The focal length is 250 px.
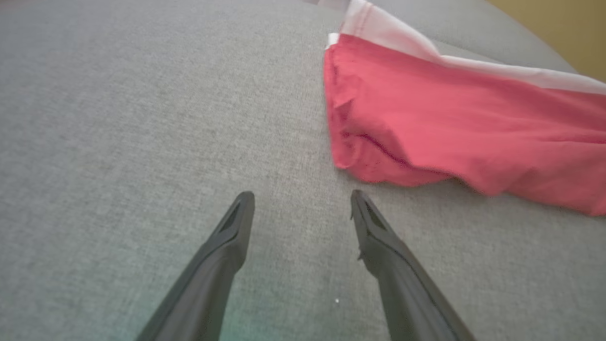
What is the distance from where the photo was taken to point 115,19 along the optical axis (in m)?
0.195

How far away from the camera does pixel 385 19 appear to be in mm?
192

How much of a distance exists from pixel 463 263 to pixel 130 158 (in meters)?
0.169

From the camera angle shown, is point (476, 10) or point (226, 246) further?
point (476, 10)

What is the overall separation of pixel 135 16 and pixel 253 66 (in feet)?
0.407

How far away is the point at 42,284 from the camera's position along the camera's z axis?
0.083 m

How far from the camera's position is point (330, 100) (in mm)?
157

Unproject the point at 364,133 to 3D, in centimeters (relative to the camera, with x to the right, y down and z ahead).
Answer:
(3.4, -2.0, 13.6)

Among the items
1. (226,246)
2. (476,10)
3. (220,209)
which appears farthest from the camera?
(476,10)

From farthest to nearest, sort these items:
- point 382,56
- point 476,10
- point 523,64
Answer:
point 476,10 > point 523,64 > point 382,56

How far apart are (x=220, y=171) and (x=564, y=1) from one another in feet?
4.163

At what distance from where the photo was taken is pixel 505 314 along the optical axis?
4.13 inches

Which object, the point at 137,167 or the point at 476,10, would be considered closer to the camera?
the point at 137,167

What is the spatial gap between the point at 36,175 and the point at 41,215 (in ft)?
0.071

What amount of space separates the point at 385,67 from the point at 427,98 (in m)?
0.042

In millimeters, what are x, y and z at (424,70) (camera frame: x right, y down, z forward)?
(98, -81, 198)

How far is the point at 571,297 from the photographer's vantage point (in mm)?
114

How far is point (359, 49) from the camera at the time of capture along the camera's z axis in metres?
0.200

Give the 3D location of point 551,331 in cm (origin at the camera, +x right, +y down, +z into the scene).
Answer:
(11.6, 7.4, 10.4)

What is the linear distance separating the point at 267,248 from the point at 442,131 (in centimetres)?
12.8

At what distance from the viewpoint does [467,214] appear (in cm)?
13.1

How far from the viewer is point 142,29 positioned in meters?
0.189

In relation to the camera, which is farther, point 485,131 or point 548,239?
point 485,131
